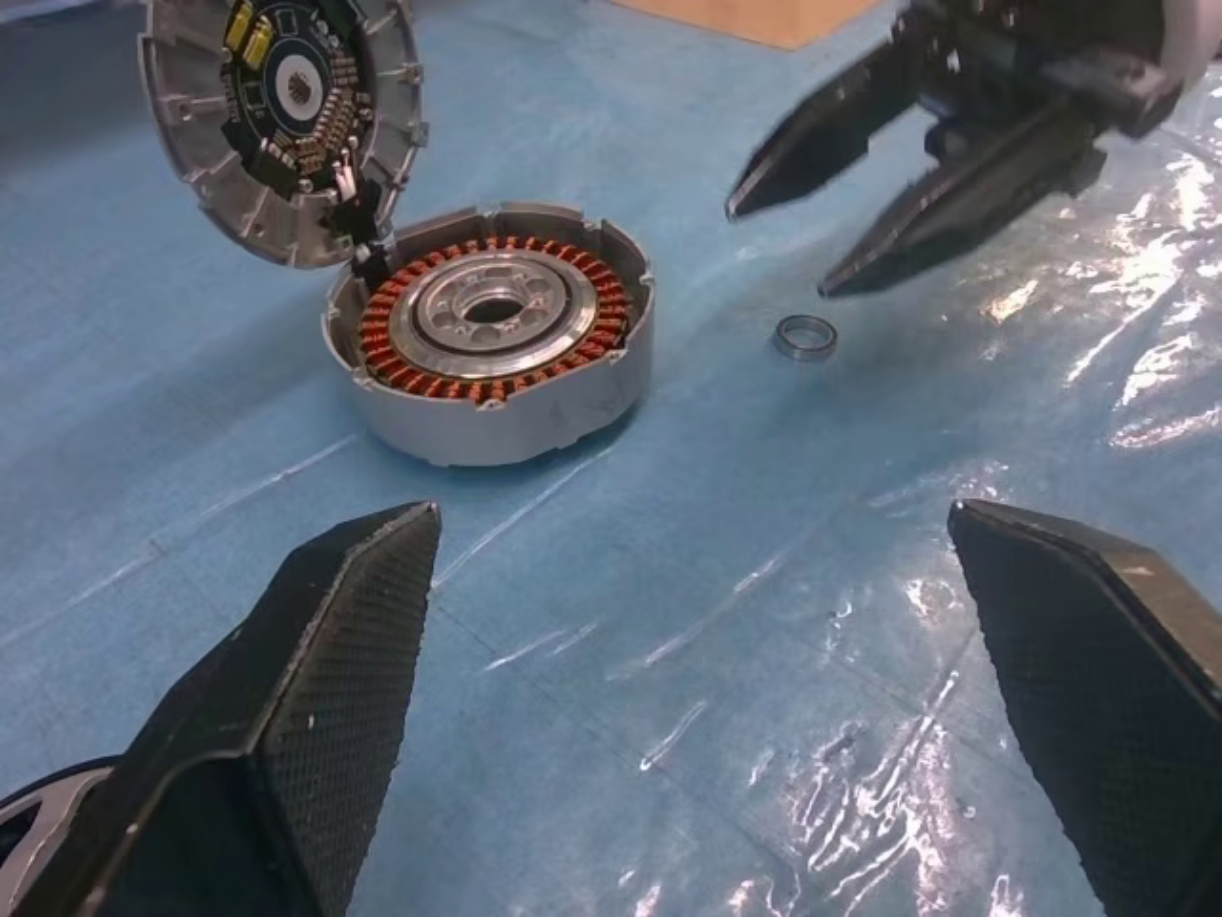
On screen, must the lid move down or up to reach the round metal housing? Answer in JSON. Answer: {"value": "down"}
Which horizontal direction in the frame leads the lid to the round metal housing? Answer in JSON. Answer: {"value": "right"}
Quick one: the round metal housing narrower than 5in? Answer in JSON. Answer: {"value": true}
